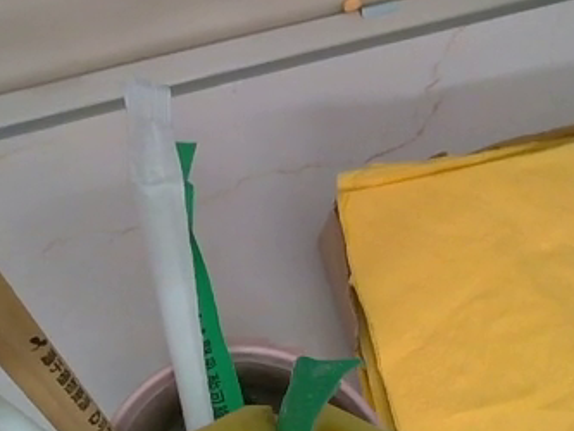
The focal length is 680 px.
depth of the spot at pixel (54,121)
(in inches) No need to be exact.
Approximately 15 inches.
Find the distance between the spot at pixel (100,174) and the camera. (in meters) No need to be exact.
Approximately 0.36 meters.
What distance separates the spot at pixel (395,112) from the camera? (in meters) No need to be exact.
Approximately 0.39 meters.
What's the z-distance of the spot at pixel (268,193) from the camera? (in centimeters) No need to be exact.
Approximately 36 centimeters.
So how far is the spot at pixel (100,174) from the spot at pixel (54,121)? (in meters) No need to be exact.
Approximately 0.05 meters.
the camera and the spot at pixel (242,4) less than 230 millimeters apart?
Nope.
